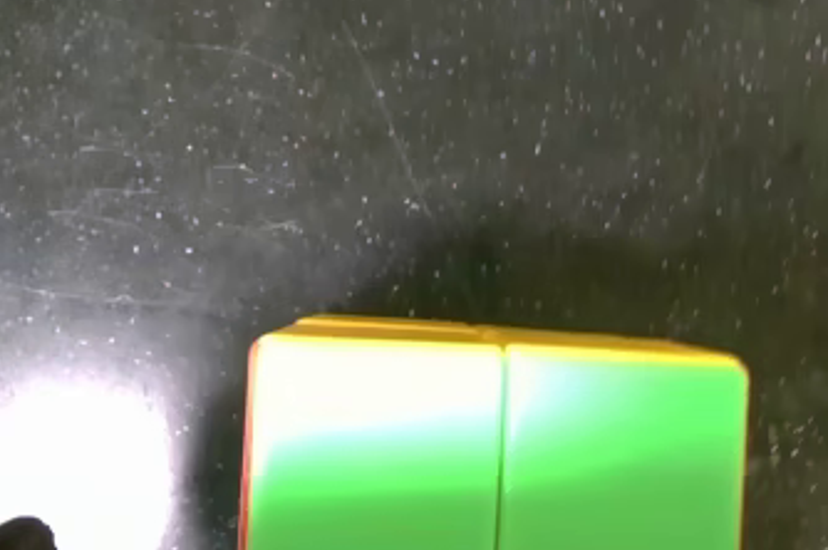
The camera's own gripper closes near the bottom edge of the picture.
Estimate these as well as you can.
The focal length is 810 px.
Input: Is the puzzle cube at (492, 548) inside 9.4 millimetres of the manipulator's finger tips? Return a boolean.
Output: false
